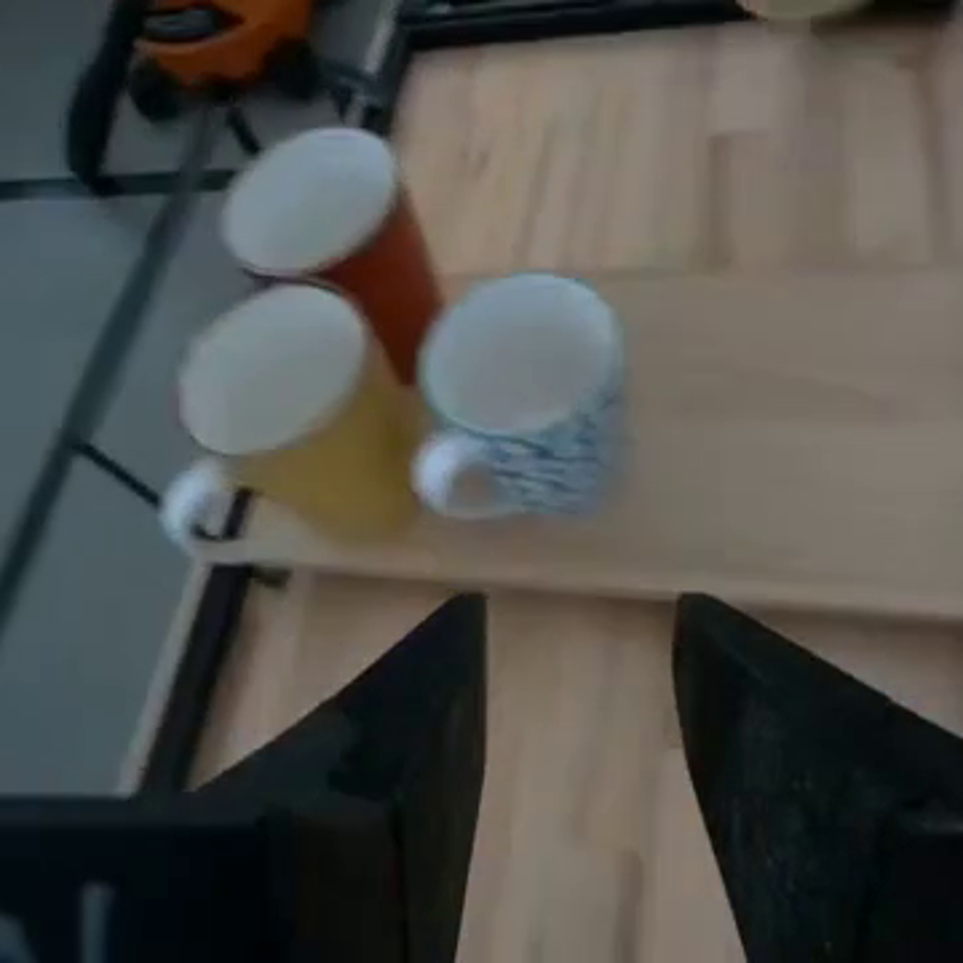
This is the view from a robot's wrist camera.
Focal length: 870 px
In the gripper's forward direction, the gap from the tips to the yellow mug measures 25.9 cm.
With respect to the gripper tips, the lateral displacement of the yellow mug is 10.6 cm to the left.
